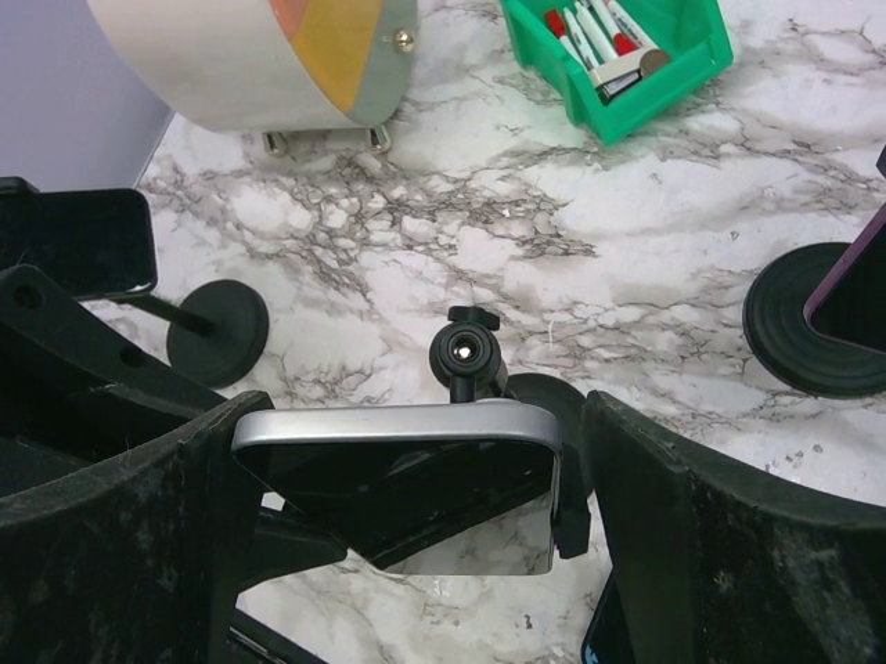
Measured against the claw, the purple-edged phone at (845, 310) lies right.
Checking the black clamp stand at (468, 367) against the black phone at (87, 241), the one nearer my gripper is the black clamp stand.
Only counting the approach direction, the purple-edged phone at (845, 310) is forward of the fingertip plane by 2.8 inches.
